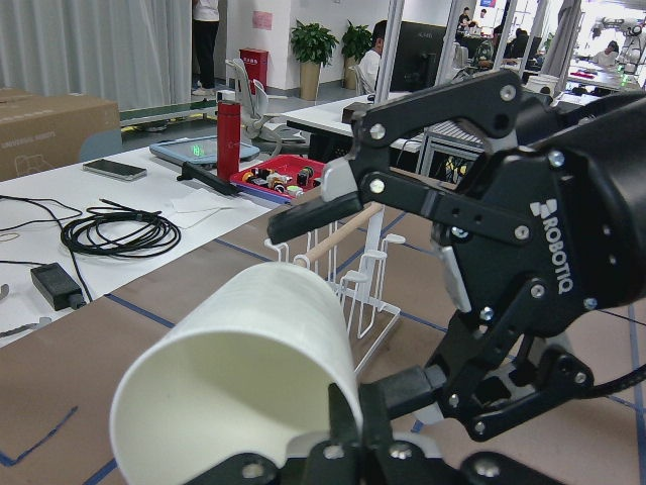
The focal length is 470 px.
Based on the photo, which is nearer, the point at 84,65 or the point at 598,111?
the point at 598,111

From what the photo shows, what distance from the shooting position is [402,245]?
96.4cm

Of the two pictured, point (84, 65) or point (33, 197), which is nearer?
point (33, 197)

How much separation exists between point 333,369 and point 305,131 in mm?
2219

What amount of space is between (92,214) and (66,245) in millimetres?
151

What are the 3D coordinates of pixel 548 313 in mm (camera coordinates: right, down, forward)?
(91, 28, 191)

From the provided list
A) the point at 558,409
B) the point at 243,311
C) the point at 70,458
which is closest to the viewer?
the point at 243,311

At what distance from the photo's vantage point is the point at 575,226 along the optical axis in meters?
0.177

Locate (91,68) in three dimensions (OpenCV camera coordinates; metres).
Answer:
(-1.829, -1.376, 3.649)

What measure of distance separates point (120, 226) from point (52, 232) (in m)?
0.131

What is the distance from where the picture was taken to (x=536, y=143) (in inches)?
7.09

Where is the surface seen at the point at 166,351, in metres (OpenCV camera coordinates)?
(-0.061, 0.041, 0.180)

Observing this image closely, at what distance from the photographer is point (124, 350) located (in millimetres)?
597

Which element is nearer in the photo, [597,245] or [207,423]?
[597,245]

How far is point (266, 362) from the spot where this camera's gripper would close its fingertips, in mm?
65

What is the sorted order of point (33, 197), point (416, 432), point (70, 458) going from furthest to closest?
1. point (33, 197)
2. point (416, 432)
3. point (70, 458)

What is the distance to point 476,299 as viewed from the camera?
7.42 inches

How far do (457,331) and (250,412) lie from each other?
0.318 feet

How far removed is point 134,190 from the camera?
1.225m

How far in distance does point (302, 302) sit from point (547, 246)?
9.8 cm

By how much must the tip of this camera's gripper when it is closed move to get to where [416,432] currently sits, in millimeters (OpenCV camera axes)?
(92, 159, 377)

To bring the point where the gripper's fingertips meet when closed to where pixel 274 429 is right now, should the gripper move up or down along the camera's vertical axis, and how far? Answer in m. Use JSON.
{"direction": "down", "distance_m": 0.021}

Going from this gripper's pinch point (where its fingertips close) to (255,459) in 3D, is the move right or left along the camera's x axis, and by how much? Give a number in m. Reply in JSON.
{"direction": "left", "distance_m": 0.028}

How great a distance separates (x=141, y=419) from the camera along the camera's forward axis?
17.1 centimetres

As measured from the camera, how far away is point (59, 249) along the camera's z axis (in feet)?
3.057

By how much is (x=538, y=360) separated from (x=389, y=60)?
1203 millimetres

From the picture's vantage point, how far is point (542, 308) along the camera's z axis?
7.43 inches
